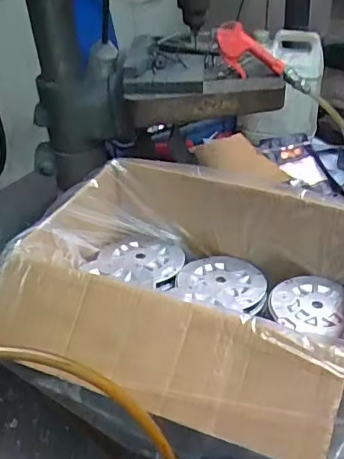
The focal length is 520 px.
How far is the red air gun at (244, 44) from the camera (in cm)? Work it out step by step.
Endpoints: (223, 23), (280, 75)
Real size ≈ 12.8 cm
Apparent size = √((280 − 223)² + (75 − 23)²) = 77 px
Distance from the camera = focal length × real size ÷ apparent size = 520 × 12.8 ÷ 77 = 86.4 cm
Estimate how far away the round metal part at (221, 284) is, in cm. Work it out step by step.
Endpoints: (177, 275), (266, 299)
Real size ≈ 14.2 cm
Apparent size = √((266 − 177)² + (299 − 275)²) = 92 px
Distance from the camera = focal length × real size ÷ apparent size = 520 × 14.2 ÷ 92 = 80.3 cm
